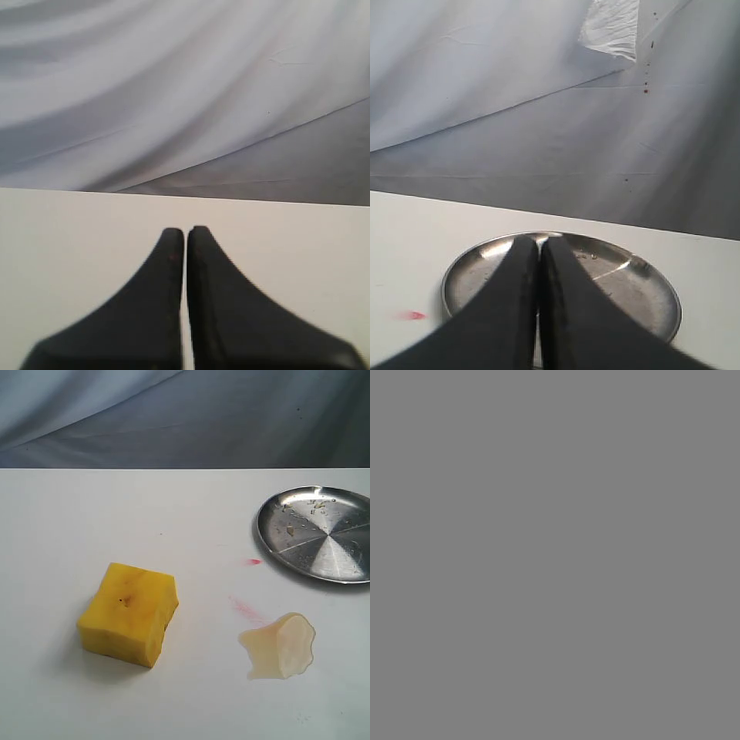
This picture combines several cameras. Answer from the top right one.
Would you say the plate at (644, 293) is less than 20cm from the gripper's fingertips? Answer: No
